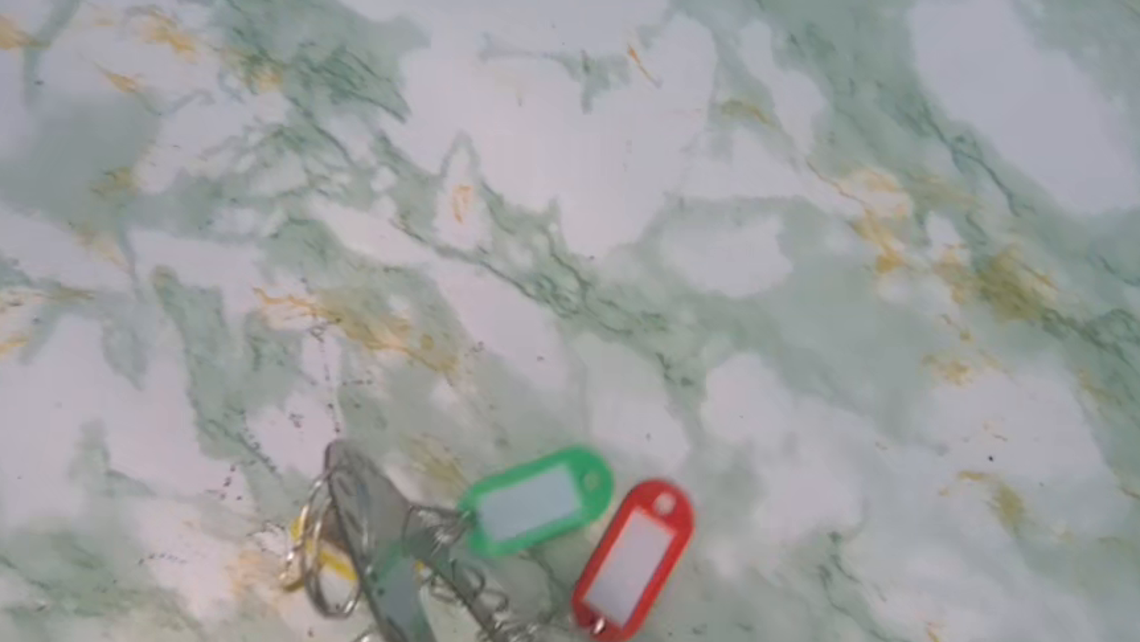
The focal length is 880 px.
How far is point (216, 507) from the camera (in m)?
0.293
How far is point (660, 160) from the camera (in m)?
0.285
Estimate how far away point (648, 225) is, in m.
0.283
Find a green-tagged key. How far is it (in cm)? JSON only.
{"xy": [536, 501], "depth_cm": 27.2}
